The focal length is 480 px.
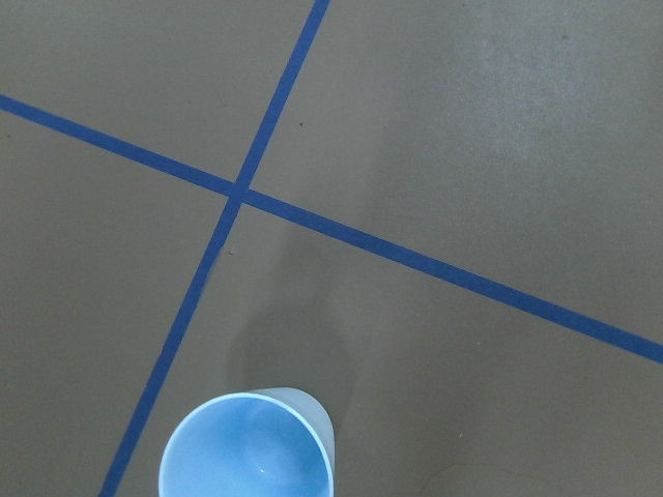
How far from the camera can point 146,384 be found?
0.302m

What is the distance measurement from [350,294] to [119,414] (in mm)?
165

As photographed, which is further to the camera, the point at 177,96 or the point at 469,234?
the point at 177,96

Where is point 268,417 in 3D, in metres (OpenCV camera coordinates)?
(-0.038, 0.102, 0.286)

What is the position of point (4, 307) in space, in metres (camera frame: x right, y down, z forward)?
(-0.221, 0.041, 0.321)

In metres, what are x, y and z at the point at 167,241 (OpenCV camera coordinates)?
(-0.107, -0.003, 0.312)

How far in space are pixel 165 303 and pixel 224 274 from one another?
1.69 inches

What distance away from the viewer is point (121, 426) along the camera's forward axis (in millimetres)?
301

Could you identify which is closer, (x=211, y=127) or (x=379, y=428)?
(x=379, y=428)

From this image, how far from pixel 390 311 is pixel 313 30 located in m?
0.191

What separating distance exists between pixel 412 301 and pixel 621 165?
0.482 ft

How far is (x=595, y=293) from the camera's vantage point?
275 millimetres

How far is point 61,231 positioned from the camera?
323mm

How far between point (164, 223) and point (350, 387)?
16.0 centimetres

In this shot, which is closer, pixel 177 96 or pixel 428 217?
pixel 428 217

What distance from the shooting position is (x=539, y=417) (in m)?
0.270

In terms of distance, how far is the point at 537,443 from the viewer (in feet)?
0.881

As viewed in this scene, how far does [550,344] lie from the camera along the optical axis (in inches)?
10.80

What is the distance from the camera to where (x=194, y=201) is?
0.313m

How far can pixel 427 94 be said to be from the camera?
302 mm

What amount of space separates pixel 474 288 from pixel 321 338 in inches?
3.80
